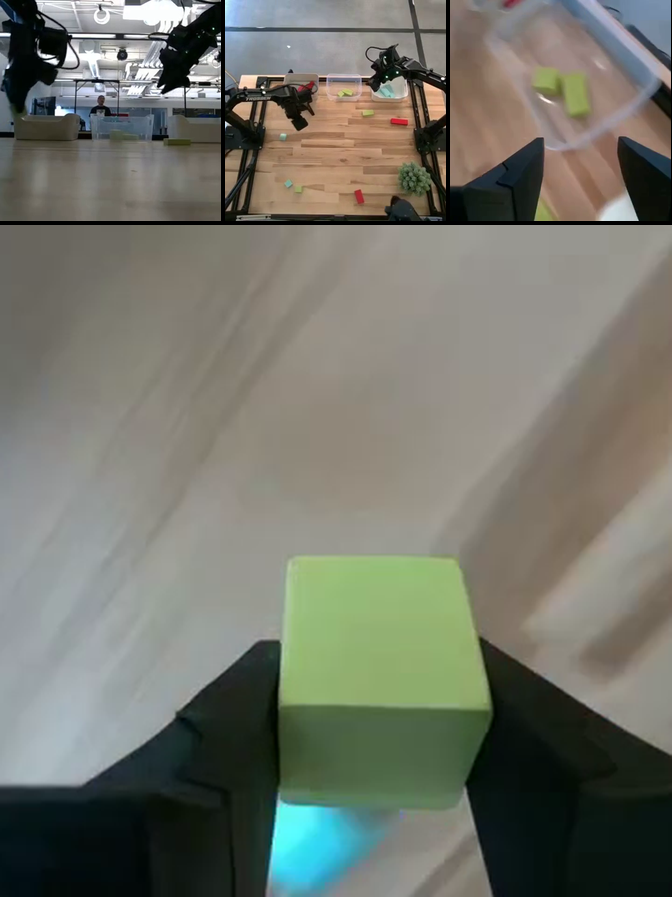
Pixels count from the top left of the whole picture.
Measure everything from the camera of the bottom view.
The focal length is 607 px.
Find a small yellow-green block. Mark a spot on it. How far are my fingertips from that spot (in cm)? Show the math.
Where the fingertips would meet: pixel (369, 672), depth ≈ 11.0 cm
Small yellow-green block: pixel (380, 645), depth ≈ 8.8 cm
Forward = object depth − fingertip depth = 8.8 − 11.0 = -2.2 cm
Right of the fingertips ≈ -0.1 cm
Down from the fingertips ≈ -0.8 cm
Total distance = √(forward² + right² + down²) = √((-2.2)² + (-0.1)² + (-0.8)²) = 2.3 cm
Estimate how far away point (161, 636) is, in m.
0.170
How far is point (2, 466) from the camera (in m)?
0.147
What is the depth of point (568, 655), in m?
0.193
